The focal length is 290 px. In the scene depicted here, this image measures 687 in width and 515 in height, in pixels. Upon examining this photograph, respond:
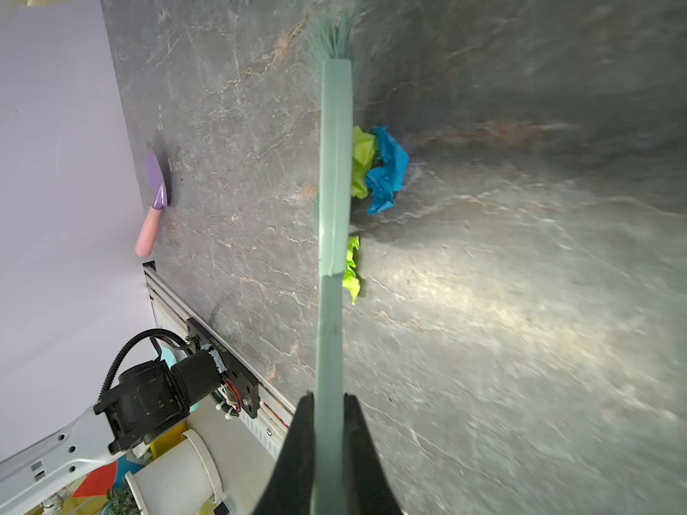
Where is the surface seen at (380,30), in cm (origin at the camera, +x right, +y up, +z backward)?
(2.0, 11.9, -16.0)

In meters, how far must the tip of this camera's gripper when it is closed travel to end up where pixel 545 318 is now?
0.122

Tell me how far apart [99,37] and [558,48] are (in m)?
0.660

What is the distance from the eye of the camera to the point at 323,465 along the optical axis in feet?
0.245

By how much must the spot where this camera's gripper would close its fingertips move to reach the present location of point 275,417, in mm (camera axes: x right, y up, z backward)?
(-86, -155, -298)

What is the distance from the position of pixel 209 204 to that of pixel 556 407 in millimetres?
360

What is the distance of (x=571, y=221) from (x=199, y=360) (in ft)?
1.489

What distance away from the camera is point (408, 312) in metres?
0.203

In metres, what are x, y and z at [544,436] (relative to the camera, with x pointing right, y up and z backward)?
(0.110, -0.092, -0.169)

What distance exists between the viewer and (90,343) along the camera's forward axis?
0.591 metres

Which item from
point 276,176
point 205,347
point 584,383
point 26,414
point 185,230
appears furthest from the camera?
point 26,414

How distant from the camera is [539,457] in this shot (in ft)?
0.573

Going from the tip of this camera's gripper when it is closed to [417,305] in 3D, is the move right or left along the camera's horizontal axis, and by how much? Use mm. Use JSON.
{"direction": "right", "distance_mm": 55}

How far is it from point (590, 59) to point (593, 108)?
17 mm

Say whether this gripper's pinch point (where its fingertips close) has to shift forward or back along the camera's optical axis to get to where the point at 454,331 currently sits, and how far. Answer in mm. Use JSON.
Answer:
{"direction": "forward", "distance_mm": 90}

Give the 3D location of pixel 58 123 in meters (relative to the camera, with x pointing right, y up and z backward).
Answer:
(-0.480, 0.211, -0.450)

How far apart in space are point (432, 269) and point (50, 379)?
77.6 centimetres

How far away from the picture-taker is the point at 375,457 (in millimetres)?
71

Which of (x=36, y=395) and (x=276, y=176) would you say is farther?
(x=36, y=395)

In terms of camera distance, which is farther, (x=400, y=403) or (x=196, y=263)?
(x=196, y=263)

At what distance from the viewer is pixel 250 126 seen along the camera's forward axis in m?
0.255

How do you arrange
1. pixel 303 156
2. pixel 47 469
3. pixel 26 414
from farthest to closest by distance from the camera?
pixel 26 414 > pixel 47 469 > pixel 303 156

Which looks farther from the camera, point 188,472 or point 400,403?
point 188,472

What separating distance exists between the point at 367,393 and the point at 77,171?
1.991 ft

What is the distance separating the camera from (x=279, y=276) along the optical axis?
29.1cm

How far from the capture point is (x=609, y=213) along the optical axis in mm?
126

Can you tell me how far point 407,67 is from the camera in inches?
6.20
